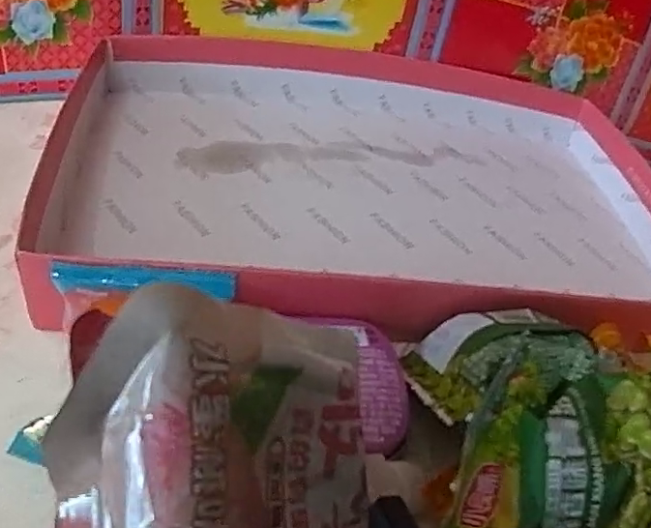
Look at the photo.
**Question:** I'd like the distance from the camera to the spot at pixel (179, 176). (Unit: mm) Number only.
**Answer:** 241

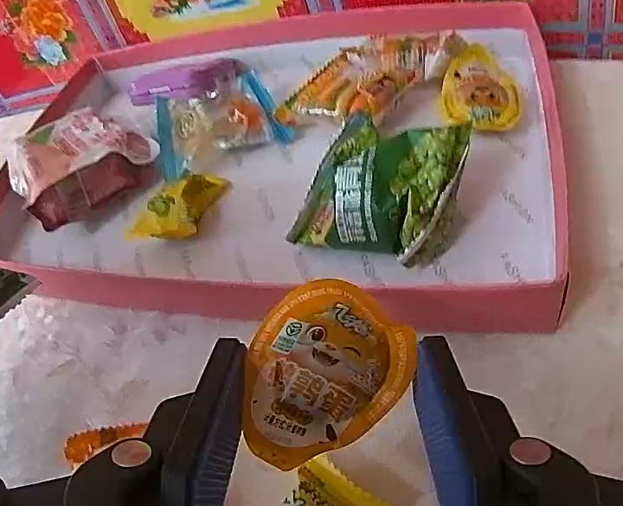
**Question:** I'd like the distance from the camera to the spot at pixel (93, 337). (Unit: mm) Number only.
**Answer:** 216

